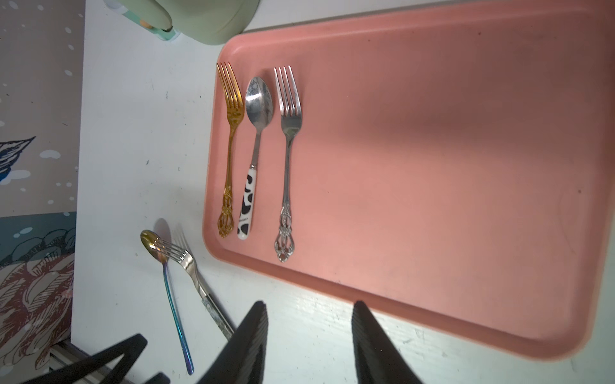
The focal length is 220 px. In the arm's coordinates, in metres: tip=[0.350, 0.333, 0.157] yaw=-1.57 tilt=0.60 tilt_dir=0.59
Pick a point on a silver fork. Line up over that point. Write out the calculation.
Silver fork: at (289, 104)
Going straight down, the gripper lands at: (357, 244)
Gap right in the image: about -0.078 m
Gap up in the image: about 0.148 m
Image right, in the arm's axes = (cos(yaw), sin(yaw)) = (cos(-1.57), sin(-1.57)) = (0.001, -1.000)
Image up, in the arm's axes = (-sin(yaw), cos(yaw)) = (1.000, 0.001)
Move = gap right * image right + gap up * image up = -0.078 * (0.001, -1.000) + 0.148 * (1.000, 0.001) = (0.148, 0.078) m
New position = tip + move = (0.350, 0.333) + (0.148, 0.078) = (0.498, 0.411) m
Distance to move = sqrt(0.148^2 + 0.078^2) = 0.167 m
Already lined up (within 0.02 m)? 0.167 >= 0.02, so no
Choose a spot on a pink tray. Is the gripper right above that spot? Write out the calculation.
Pink tray: at (451, 163)
Going straight down, the gripper lands at: (357, 244)
Gap right in the image: about 0.086 m
Gap up in the image: about 0.077 m
Image right, in the arm's axes = (cos(yaw), sin(yaw)) = (cos(-1.57), sin(-1.57)) = (0.001, -1.000)
Image up, in the arm's axes = (-sin(yaw), cos(yaw)) = (1.000, 0.001)
Move = gap right * image right + gap up * image up = 0.086 * (0.001, -1.000) + 0.077 * (1.000, 0.001) = (0.077, -0.086) m
New position = tip + move = (0.350, 0.333) + (0.077, -0.086) = (0.427, 0.247) m
Distance to move = sqrt(0.077^2 + (-0.086)^2) = 0.115 m
Lined up (within 0.02 m)? 0.115 >= 0.02, so no
